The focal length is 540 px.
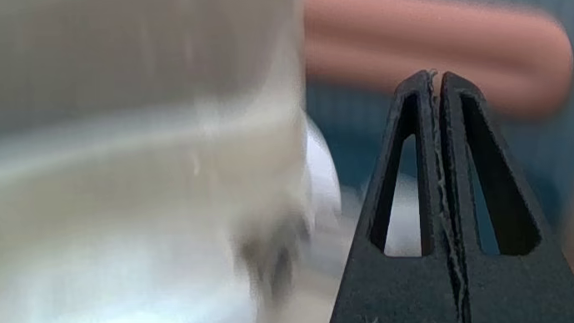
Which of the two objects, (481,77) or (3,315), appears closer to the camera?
(3,315)

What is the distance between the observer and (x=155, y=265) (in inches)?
8.02

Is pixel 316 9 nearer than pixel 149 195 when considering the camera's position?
No

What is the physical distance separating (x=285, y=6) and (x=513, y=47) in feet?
3.07

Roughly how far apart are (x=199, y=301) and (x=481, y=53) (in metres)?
0.99

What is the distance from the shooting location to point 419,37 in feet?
3.60

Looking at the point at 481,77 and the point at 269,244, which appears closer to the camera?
the point at 269,244

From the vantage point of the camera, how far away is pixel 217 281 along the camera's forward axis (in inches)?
8.10

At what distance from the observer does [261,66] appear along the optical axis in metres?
0.21

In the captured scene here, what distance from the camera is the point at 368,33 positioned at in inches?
45.33

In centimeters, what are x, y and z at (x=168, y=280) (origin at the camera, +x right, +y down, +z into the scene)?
(-4.0, 4.1, 20.4)

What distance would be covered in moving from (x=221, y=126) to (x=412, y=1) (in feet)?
3.22

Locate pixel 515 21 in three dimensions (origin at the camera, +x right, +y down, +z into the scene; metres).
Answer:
(0.453, -0.277, 1.006)

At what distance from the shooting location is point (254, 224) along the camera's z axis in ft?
0.70

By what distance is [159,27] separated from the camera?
7.06 inches

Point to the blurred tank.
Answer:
(64, 58)

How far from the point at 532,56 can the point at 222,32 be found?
3.210 ft

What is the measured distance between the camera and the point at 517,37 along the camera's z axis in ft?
3.31
